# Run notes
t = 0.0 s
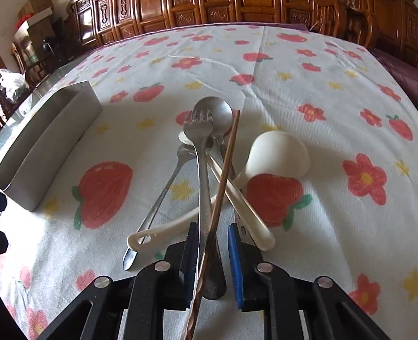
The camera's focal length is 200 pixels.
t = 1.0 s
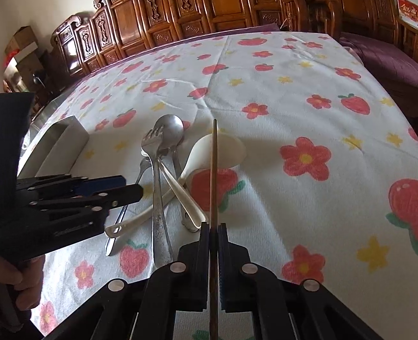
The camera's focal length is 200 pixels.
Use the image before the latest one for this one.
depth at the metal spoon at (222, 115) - 7.5 inches.
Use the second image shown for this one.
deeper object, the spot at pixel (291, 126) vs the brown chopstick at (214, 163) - The spot at pixel (291, 126).
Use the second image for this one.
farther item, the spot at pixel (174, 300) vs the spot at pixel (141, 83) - The spot at pixel (141, 83).
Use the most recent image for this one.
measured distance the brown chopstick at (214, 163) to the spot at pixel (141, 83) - 14.6 inches.
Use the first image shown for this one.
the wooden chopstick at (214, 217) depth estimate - 5.1 inches.
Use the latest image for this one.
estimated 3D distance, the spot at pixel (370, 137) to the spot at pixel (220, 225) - 8.2 inches.
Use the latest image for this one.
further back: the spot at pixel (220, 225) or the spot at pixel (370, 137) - The spot at pixel (370, 137).
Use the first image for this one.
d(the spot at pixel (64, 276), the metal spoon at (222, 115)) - 8.8 inches.
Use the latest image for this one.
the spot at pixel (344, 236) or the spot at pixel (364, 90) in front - The spot at pixel (344, 236).
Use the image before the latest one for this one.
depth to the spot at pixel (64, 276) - 5.0 inches.
